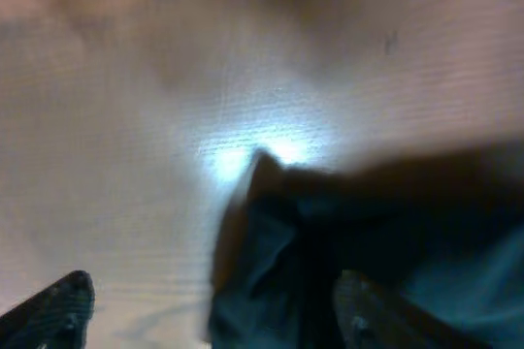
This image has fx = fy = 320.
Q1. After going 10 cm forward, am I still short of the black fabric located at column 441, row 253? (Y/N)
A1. N

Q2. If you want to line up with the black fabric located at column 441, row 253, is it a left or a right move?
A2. Right

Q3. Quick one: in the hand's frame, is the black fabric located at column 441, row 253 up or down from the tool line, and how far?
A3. 3.8 cm down

